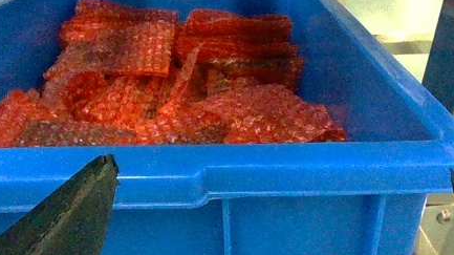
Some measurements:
The camera is separated from the large blue bin located at (254, 230) by 0.188 m.
Before approaching the large blue bin located at (254, 230), the arm must first move 0.005 m to the left and 0.085 m down.
